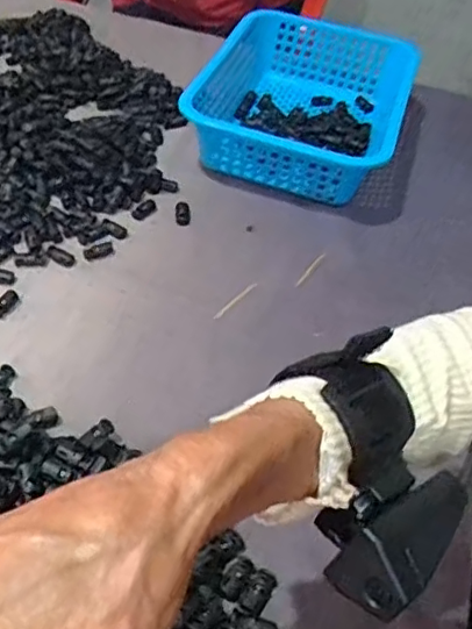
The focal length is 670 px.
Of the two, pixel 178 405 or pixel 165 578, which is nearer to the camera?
pixel 165 578

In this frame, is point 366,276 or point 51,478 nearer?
point 51,478

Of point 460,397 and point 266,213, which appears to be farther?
point 266,213

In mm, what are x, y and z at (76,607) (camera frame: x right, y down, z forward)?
(-43, 78, 179)

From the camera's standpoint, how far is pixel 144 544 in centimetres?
19.0

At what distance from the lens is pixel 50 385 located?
1.694 ft

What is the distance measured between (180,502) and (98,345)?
358mm

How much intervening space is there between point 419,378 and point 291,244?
37.6 cm

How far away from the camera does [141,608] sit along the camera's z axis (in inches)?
7.22

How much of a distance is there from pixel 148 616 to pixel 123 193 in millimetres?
533

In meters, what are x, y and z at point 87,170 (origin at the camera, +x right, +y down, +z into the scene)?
(-0.152, -0.148, 0.674)

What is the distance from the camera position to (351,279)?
65.4 cm

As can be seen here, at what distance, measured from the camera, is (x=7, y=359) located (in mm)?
523

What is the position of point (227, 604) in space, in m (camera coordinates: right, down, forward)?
(-0.006, 0.177, 0.416)

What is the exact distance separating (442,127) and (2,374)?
66.6 cm

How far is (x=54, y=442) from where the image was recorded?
1.523 feet

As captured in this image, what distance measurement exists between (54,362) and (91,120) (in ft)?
1.15

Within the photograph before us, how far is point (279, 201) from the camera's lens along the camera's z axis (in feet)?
2.34

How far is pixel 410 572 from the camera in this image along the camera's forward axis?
255 millimetres

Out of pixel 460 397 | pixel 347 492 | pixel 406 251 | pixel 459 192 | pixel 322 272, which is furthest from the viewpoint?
pixel 459 192

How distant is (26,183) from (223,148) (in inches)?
8.08

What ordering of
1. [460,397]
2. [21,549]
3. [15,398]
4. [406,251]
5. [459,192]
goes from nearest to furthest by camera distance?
[21,549]
[460,397]
[15,398]
[406,251]
[459,192]

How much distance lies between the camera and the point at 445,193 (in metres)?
0.91
